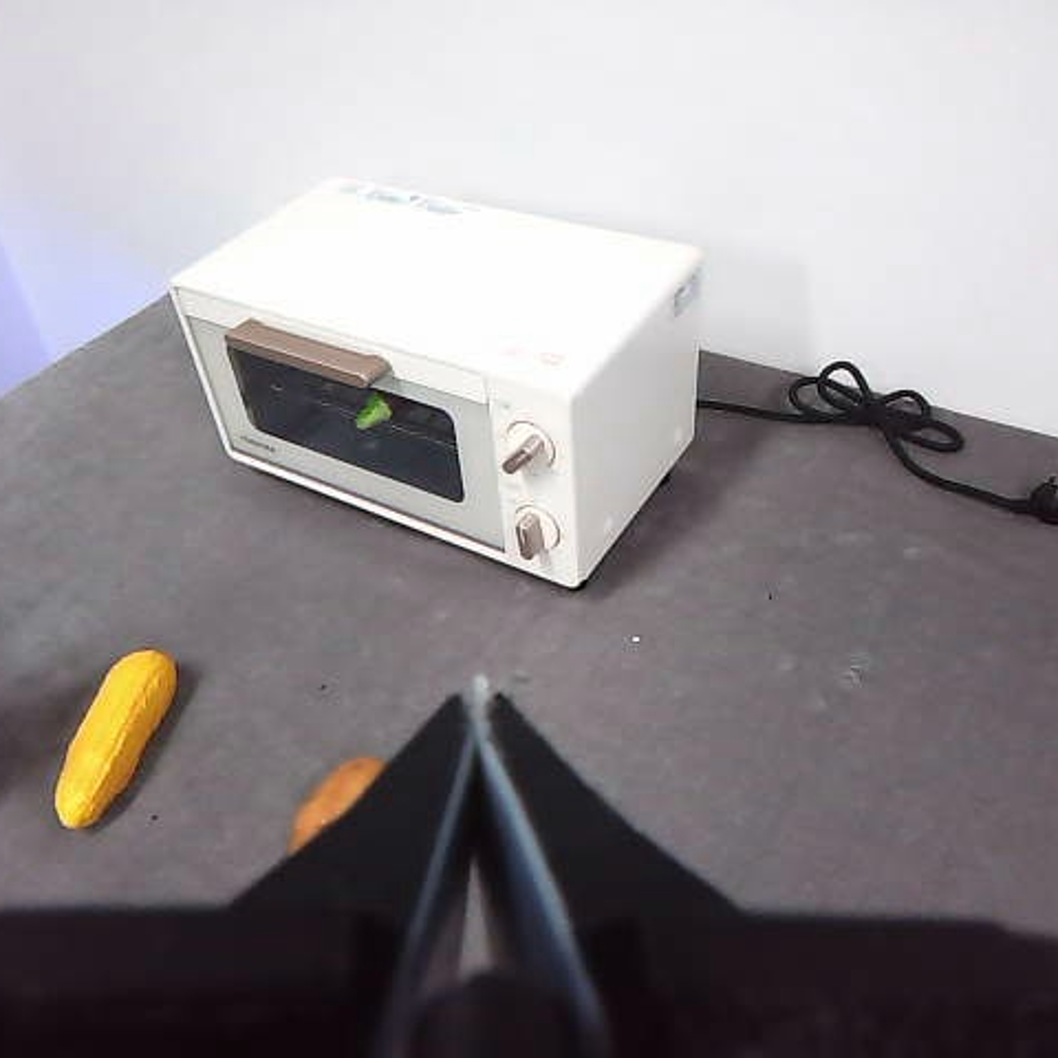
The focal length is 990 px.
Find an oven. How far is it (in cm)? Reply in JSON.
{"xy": [422, 364], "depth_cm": 66.9}
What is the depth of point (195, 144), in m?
1.177
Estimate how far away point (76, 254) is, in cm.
146.9
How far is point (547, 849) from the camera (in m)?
0.089
